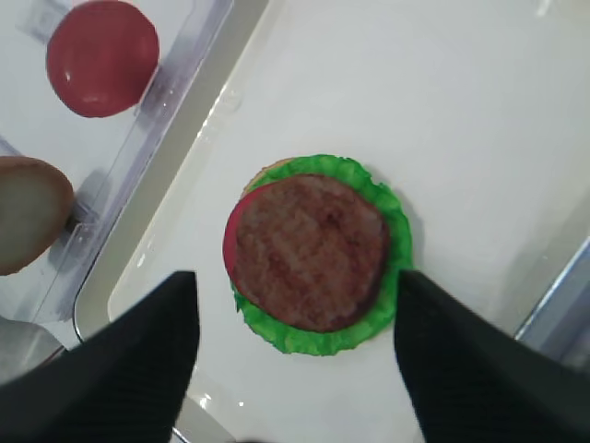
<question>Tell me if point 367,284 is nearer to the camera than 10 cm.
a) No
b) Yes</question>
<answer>a)</answer>
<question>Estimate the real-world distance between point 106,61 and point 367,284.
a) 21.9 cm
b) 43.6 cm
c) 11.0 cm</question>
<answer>a)</answer>
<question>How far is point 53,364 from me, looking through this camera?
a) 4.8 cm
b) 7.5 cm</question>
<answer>b)</answer>
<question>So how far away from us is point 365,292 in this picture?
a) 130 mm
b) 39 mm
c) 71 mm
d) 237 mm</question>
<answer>d)</answer>
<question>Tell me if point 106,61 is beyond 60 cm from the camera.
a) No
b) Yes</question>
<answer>a)</answer>
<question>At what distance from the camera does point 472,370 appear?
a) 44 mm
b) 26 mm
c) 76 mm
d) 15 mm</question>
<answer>c)</answer>
